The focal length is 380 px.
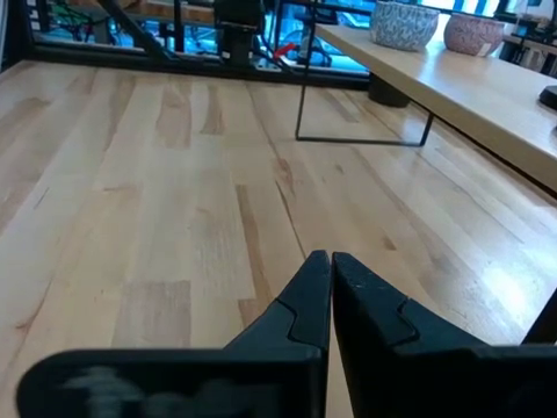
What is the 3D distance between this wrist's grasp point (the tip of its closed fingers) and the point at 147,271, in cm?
19.6

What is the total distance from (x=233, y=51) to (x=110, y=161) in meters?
0.413

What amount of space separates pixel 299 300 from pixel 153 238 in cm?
24.7

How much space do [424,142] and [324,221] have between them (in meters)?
0.295

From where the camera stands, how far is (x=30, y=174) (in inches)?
14.07

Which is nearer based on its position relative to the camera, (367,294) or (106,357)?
(106,357)

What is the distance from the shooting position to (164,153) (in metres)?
0.427

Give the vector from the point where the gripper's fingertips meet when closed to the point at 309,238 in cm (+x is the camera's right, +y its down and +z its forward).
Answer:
(0.9, 0.7, 21.6)

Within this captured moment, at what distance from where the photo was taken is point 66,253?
27.6 cm

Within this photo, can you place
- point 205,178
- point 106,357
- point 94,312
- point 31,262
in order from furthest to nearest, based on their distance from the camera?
point 205,178 → point 31,262 → point 94,312 → point 106,357

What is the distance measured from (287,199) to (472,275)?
0.594 ft

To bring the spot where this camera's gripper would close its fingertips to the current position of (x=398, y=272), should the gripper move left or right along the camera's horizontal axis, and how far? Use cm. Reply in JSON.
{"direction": "right", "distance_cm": 8.0}

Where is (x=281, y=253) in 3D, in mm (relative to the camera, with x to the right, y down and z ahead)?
(3, 36, 303)

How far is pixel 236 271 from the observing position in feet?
0.918

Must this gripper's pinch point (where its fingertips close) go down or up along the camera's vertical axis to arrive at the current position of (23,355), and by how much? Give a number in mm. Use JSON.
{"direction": "down", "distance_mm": 59}

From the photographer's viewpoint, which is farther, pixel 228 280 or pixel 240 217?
pixel 240 217

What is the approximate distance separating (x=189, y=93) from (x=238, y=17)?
0.177m

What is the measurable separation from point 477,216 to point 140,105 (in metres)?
0.460

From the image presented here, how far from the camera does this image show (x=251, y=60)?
734 mm

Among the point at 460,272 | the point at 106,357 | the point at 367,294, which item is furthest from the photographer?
the point at 460,272

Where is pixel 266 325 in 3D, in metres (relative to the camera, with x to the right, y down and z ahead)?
(-0.002, 0.020, 0.065)

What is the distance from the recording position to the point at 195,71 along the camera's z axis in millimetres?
708

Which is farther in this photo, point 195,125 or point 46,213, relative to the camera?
point 195,125

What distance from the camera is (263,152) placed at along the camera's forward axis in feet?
1.523

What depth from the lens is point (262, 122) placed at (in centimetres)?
55.1

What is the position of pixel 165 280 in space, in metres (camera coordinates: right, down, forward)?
(-0.077, 0.049, 0.264)

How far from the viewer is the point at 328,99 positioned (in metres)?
0.698
